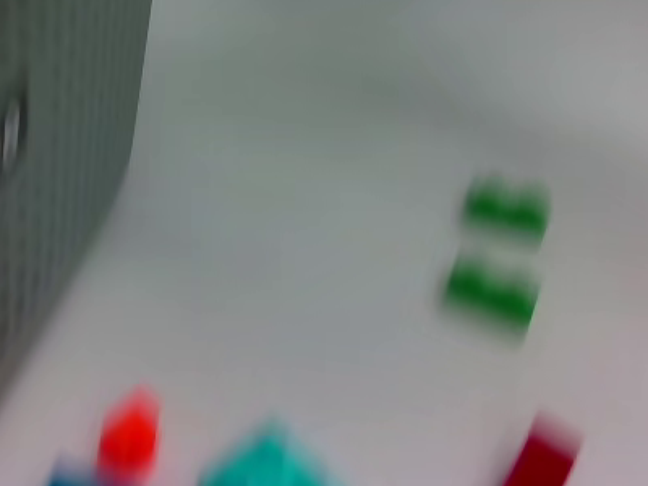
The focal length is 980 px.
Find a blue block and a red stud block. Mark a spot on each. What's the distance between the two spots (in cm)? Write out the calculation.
Blue block: at (272, 462), depth: about 30.5 cm
Red stud block: at (123, 451), depth: about 30.1 cm
Difference across the image: about 4.6 cm
Depth difference = 30.5 - 30.1 = 0.4 cm
Distance = sqrt(difference across the image^2 + depth difference^2) = sqrt(4.6^2 + 0.4^2) = 4.6 cm
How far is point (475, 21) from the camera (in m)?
0.616
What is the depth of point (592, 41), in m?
0.613
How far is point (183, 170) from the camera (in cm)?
44.9
